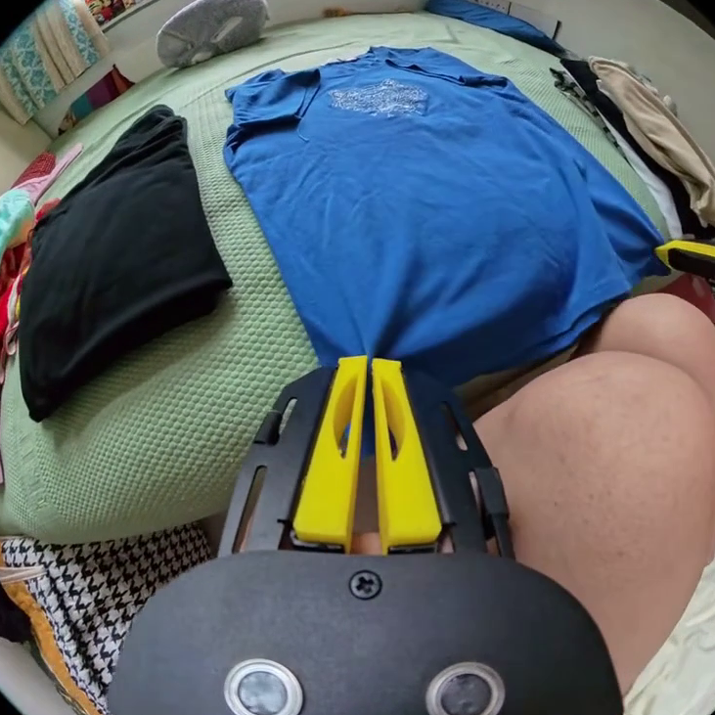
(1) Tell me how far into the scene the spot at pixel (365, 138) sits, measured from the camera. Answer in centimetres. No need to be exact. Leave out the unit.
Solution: 23
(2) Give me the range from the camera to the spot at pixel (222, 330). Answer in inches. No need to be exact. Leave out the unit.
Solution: 8
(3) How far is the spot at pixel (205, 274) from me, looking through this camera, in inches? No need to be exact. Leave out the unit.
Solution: 8
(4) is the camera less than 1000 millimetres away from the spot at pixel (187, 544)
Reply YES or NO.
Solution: YES
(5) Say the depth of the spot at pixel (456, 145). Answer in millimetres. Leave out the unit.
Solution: 229
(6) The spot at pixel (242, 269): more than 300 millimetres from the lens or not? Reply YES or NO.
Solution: NO
